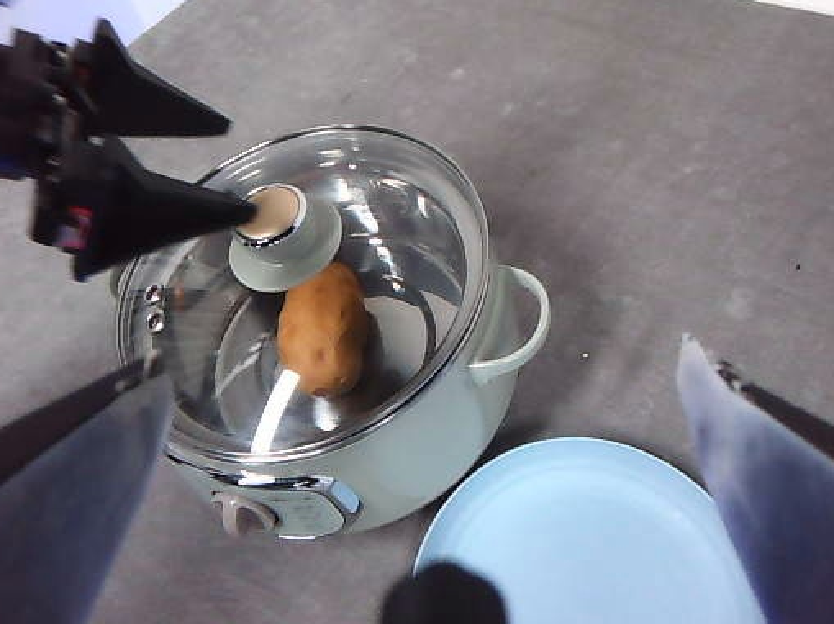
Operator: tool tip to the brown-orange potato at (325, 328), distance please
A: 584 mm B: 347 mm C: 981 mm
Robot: B: 347 mm
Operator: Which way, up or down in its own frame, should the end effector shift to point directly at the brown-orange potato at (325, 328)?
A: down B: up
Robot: A: down
